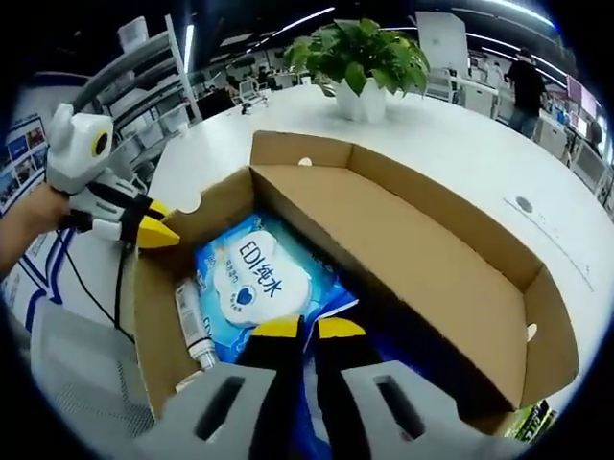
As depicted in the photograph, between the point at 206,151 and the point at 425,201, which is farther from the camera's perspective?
the point at 206,151

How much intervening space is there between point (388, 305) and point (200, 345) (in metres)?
0.15

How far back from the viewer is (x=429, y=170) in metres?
0.29

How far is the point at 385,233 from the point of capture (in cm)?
13.4

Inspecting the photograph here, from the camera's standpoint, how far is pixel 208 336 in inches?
5.53

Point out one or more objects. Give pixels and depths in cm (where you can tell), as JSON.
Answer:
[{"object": "pack", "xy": [254, 279], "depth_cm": 15.4}, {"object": "box wall", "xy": [153, 317], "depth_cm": 11.9}, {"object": "potted plant", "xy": [364, 53]}]

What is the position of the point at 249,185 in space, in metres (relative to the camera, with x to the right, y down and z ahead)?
(-0.063, -0.045, 0.211)

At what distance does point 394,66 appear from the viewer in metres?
0.32

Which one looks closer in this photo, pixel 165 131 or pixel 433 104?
pixel 433 104

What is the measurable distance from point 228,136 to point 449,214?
2.302ft

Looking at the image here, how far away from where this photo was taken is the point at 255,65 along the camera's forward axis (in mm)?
4626

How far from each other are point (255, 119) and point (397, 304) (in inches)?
32.98

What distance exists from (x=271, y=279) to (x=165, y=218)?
134mm

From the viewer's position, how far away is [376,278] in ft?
0.30

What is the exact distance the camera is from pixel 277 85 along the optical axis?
15.917 feet

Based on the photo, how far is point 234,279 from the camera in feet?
0.53

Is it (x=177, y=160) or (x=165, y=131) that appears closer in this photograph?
(x=177, y=160)

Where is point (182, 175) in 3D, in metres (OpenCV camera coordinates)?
(-0.359, -0.146, 0.488)
